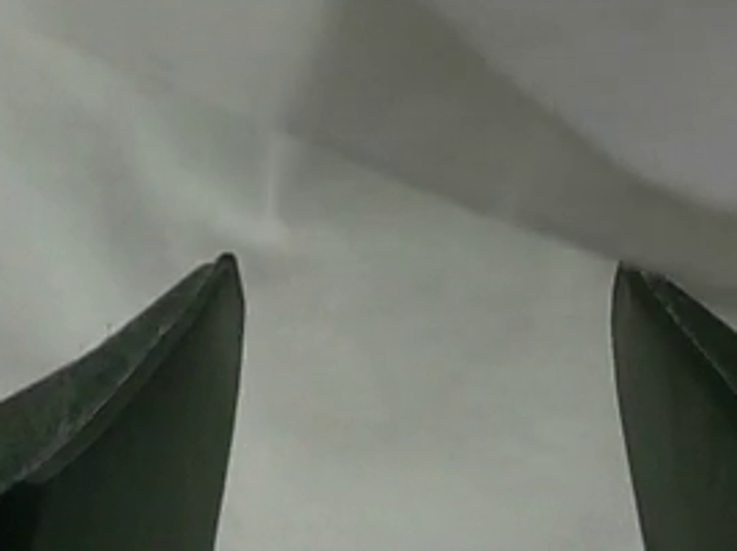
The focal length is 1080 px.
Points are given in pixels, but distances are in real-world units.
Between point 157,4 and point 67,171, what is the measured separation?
37 millimetres

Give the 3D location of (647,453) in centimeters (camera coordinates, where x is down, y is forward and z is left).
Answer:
(2.1, 12.6, -3.3)

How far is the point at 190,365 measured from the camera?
12.0 centimetres

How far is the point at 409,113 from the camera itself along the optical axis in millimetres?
149

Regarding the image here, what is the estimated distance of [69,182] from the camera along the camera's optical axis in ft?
0.567

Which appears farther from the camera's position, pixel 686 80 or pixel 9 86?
pixel 9 86

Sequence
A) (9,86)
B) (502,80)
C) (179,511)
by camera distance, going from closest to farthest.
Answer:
(179,511), (502,80), (9,86)

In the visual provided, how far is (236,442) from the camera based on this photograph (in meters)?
0.193

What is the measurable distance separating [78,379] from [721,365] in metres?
0.062

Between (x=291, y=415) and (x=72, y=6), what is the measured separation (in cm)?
7.7

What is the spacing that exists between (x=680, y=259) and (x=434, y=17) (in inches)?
2.08

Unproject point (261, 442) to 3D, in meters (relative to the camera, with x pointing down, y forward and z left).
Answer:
(0.028, 0.192, 0.018)

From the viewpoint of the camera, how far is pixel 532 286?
16.7 centimetres

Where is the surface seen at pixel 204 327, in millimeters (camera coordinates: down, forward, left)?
(6, 127, 19)

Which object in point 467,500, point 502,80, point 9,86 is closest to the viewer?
point 502,80

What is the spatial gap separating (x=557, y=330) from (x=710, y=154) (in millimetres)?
42

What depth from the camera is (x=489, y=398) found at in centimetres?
18.0

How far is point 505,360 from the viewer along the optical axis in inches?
6.91

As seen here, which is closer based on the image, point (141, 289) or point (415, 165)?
point (415, 165)

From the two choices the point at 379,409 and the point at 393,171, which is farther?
the point at 379,409

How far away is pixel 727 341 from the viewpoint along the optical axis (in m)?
0.111

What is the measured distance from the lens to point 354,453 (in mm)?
190
